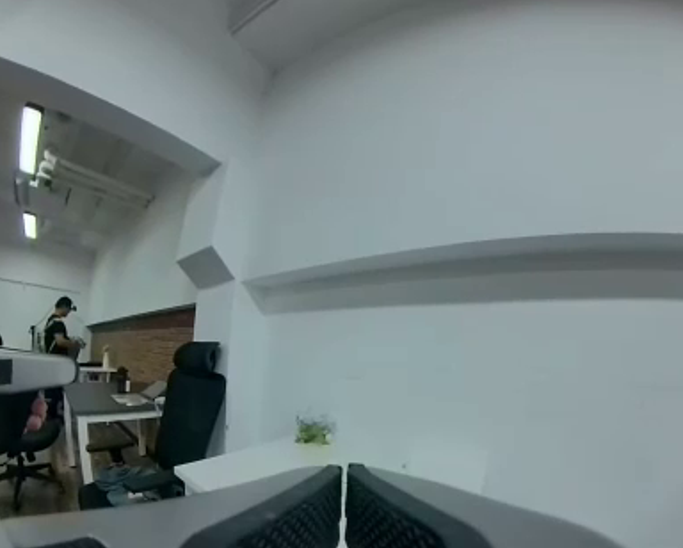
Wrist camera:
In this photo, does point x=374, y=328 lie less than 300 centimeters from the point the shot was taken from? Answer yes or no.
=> Yes
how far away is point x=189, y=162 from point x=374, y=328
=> 1435 millimeters
